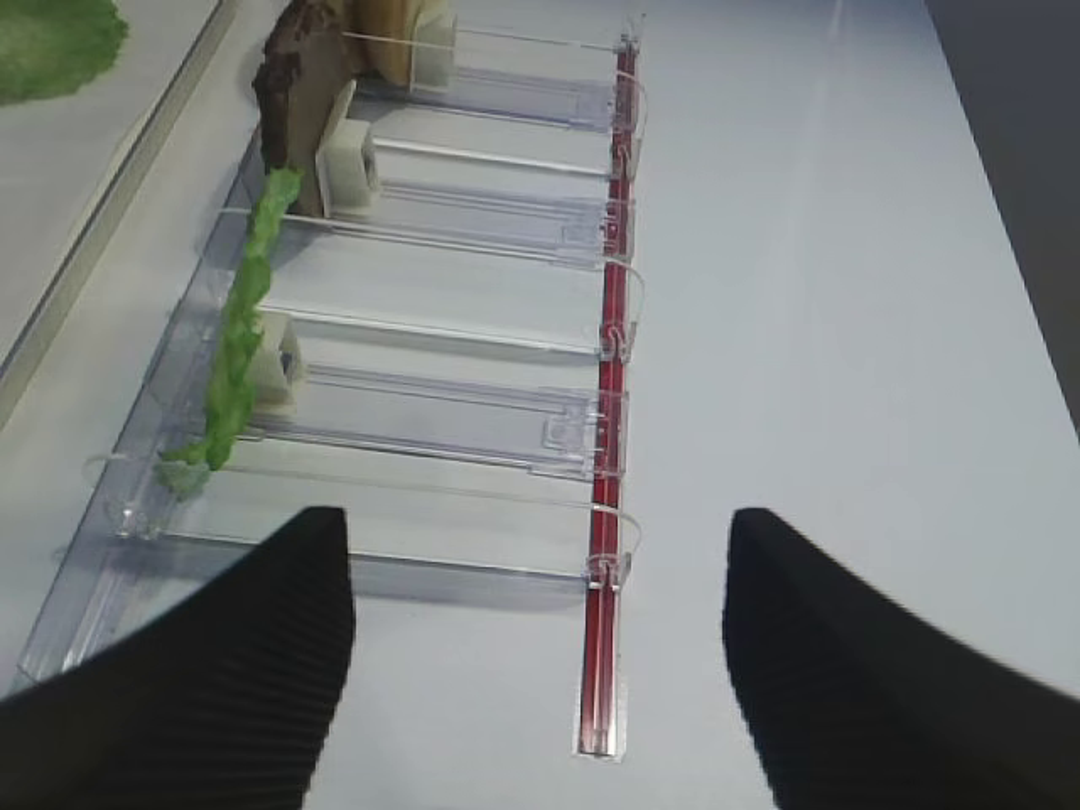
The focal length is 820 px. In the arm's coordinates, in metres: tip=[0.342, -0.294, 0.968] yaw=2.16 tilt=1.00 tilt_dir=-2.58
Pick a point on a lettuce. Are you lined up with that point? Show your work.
Lettuce: pixel (245, 336)
Where the gripper would land if lowered vertically: (518, 770)
Gap right in the image ≈ -0.078 m
Gap up in the image ≈ 0.090 m
Image right, in the arm's axes = (cos(yaw), sin(yaw)) = (cos(2.16), sin(2.16)) = (-0.556, 0.831)
Image up, in the arm's axes = (-sin(yaw), cos(yaw)) = (-0.831, -0.556)
Move = gap right × image right + gap up × image up = -0.078 × (-0.556, 0.831) + 0.090 × (-0.831, -0.556) = (-0.031, -0.115) m
New position = tip + move = (0.342, -0.294) + (-0.031, -0.115) = (0.311, -0.409) m
Distance to move = √((-0.031)² + (-0.115)²) = 0.119 m
Lined up (within 0.02 m)? 0.119 ≥ 0.02, so no
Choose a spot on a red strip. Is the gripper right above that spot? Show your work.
Red strip: pixel (608, 507)
Where the gripper would land if lowered vertically: (518, 770)
Gap right in the image ≈ 0.031 m
Gap up in the image ≈ 0.092 m
Image right, in the arm's axes = (cos(yaw), sin(yaw)) = (cos(2.16), sin(2.16)) = (-0.556, 0.831)
Image up, in the arm's axes = (-sin(yaw), cos(yaw)) = (-0.831, -0.556)
Move = gap right × image right + gap up × image up = 0.031 × (-0.556, 0.831) + 0.092 × (-0.831, -0.556) = (-0.094, -0.025) m
New position = tip + move = (0.342, -0.294) + (-0.094, -0.025) = (0.248, -0.319) m
Distance to move = √((-0.094)² + (-0.025)²) = 0.097 m
Lined up (within 0.02 m)? 0.097 ≥ 0.02, so no
